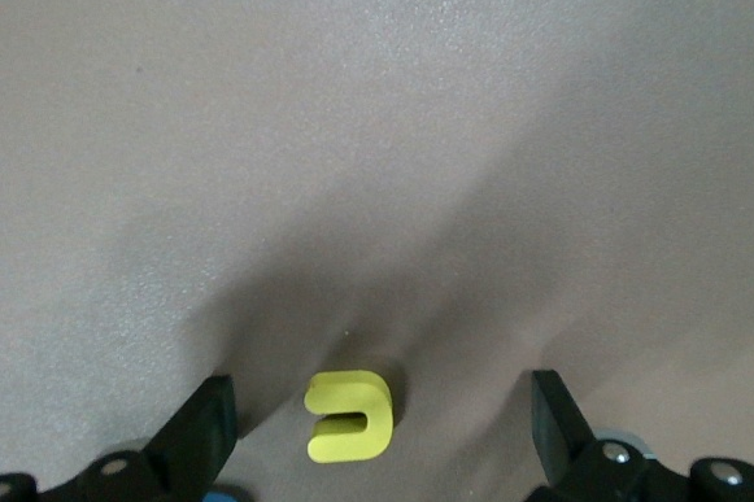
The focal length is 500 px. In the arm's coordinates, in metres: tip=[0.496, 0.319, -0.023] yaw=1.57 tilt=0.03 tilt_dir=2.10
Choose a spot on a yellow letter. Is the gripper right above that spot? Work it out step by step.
Yellow letter: pixel (348, 417)
Going straight down, the gripper lands at: (384, 379)
Error right in the picture ≈ -0.010 m
Error up in the picture ≈ -0.003 m
Picture right, in the arm's axes = (cos(yaw), sin(yaw)) = (cos(1.57), sin(1.57)) = (0.001, 1.000)
Picture up, in the arm's axes = (-sin(yaw), cos(yaw)) = (-1.000, 0.001)
Move = error right × picture right + error up × picture up = -0.010 × (0.001, 1.000) + (-0.003) × (-1.000, 0.001) = (0.003, -0.010) m
New position = tip + move = (0.496, 0.319) + (0.003, -0.010) = (0.499, 0.309) m
Length of the move = √(0.003² + (-0.010)²) = 0.010 m
Lined up (within 0.02 m)? 0.010 < 0.02, so yes
